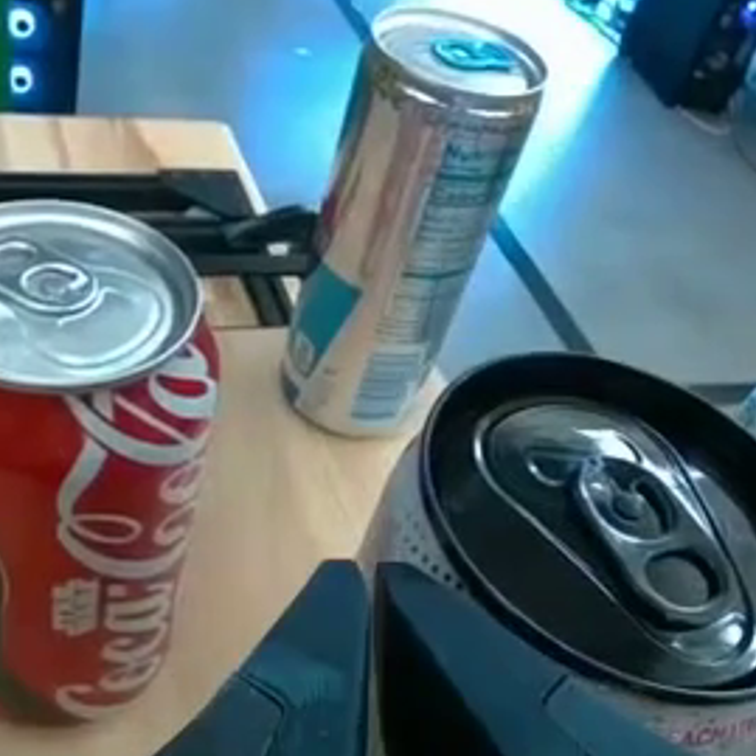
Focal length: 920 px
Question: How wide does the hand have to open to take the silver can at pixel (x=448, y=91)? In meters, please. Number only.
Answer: 0.049

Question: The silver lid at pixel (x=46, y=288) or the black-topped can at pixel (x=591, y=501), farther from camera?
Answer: silver lid

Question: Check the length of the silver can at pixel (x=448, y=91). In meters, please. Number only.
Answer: 0.139

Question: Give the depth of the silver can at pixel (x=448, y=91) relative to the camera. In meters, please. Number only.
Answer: 0.244

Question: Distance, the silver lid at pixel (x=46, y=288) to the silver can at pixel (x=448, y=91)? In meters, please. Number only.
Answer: 0.132

